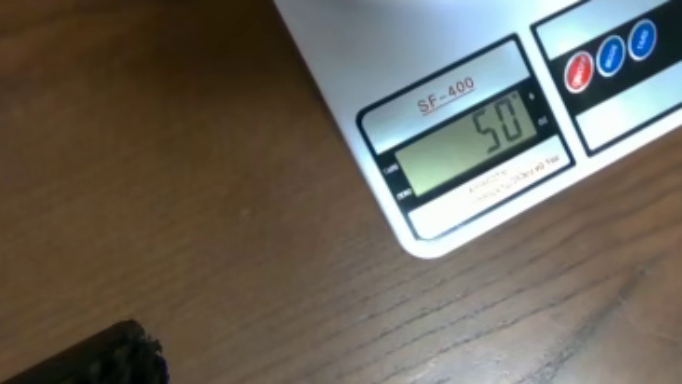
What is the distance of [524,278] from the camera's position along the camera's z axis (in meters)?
0.239

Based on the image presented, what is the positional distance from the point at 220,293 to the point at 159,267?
0.025 meters

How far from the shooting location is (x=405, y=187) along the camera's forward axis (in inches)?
8.69

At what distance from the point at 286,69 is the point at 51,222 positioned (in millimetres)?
103

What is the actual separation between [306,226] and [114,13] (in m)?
0.108

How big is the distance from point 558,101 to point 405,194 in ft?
0.221

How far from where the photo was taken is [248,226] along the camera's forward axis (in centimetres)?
24.2

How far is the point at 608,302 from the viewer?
237 millimetres

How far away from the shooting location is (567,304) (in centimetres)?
23.8

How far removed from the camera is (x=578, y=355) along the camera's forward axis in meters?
0.239

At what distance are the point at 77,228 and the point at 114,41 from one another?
71 millimetres

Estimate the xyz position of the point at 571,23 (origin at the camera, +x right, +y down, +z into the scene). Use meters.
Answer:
(0.086, -0.063, 0.213)

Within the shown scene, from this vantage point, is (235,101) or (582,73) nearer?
(582,73)

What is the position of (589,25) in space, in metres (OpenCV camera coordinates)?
(0.093, -0.063, 0.213)

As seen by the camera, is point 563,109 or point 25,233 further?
point 25,233

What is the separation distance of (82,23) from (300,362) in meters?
0.152

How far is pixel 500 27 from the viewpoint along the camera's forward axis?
0.699 ft

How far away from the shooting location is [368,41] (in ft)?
0.705

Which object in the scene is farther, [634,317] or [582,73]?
[634,317]

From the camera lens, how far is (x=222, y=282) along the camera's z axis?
243mm

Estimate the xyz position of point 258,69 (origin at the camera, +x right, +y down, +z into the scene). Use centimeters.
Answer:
(-3.1, -4.7, 24.0)
